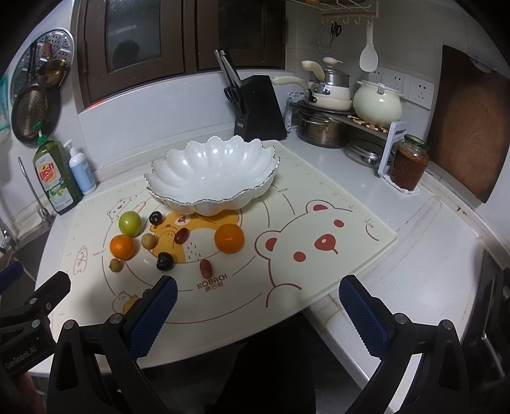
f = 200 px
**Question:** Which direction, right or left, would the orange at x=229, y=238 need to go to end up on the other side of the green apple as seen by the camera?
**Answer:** left

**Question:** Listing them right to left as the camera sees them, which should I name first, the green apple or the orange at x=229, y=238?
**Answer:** the orange

